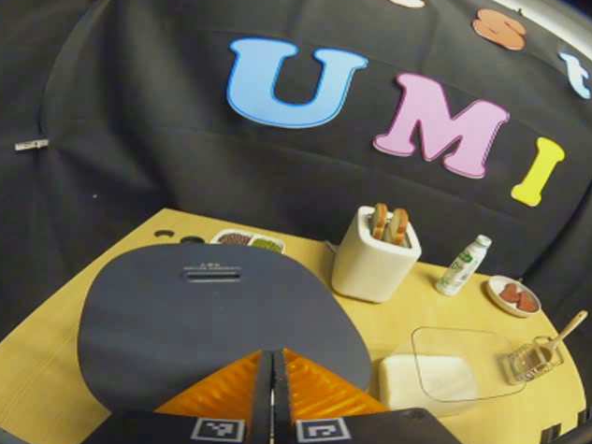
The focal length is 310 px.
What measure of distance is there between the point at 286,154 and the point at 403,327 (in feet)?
1.786

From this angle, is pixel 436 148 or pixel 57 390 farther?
pixel 436 148

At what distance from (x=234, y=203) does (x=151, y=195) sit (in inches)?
10.05

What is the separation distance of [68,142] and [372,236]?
91.7 cm

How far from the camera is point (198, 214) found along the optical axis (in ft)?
2.769

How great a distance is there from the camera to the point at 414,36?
57.7 centimetres

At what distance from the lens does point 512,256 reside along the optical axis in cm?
86.1

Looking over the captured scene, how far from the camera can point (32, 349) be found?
277mm

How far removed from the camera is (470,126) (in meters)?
0.682

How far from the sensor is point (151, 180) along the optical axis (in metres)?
0.786

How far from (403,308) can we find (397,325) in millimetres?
71

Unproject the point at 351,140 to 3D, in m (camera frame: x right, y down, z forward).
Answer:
(0.144, -0.238, 0.733)

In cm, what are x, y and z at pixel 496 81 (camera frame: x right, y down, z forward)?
(57.4, -45.4, 61.2)

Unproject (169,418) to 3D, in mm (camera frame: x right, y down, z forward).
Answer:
(-33, 59, 57)

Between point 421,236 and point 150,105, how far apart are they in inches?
35.22

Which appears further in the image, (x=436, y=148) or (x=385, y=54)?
(x=436, y=148)

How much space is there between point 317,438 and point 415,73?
817mm

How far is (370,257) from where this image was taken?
0.529 meters

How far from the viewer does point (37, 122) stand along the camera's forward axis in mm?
586

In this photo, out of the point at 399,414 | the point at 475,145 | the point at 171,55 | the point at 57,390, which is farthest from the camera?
the point at 475,145

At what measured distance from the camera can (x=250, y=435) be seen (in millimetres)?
57

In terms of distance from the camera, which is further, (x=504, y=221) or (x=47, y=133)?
(x=504, y=221)

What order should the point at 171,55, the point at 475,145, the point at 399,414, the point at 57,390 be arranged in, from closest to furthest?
the point at 399,414
the point at 57,390
the point at 171,55
the point at 475,145
